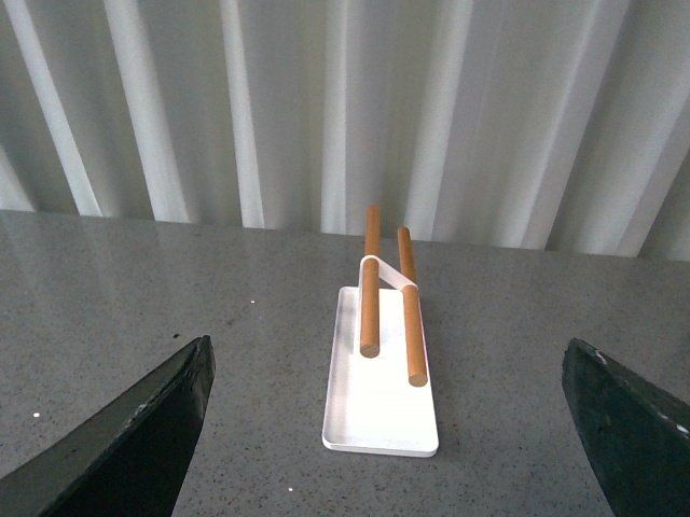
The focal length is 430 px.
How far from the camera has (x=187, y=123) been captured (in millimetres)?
677

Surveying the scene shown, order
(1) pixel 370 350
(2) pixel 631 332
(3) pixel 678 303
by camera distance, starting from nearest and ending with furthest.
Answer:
(1) pixel 370 350 < (2) pixel 631 332 < (3) pixel 678 303

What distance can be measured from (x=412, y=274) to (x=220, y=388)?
0.23 m

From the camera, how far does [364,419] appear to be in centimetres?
41.3

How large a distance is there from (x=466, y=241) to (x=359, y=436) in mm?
463

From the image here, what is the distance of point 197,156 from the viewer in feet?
2.35

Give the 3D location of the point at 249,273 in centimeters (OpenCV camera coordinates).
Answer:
(-14.0, 1.2, 62.8)

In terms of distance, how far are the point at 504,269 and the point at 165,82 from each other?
58.2 cm

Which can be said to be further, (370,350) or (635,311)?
(635,311)

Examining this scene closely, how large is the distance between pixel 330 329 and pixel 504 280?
0.939ft

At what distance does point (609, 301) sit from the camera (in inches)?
23.97

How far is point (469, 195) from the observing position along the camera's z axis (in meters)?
0.70

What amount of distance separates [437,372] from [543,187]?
1.206 ft

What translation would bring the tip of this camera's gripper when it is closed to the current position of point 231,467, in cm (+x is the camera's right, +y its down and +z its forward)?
(-10.7, 15.3, 26.4)

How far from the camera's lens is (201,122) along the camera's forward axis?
2.256ft

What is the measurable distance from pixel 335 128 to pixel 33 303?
0.47m

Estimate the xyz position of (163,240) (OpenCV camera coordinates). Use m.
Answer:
(-0.297, -0.040, 0.701)

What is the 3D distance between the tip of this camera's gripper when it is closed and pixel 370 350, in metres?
0.20

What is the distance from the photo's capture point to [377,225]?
0.47 m

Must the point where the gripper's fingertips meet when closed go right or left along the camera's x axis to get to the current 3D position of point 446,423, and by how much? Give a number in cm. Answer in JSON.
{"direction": "right", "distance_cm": 9.0}

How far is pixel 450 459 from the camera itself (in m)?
0.38

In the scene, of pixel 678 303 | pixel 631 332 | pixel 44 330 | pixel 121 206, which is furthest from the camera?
pixel 121 206

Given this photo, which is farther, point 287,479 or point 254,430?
point 254,430

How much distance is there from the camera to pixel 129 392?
77mm

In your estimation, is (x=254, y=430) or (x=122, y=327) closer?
(x=254, y=430)

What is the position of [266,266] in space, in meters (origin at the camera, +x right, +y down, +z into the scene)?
(-0.117, 0.002, 0.645)

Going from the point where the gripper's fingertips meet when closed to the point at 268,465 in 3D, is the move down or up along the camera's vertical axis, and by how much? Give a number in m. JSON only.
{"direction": "down", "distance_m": 0.152}
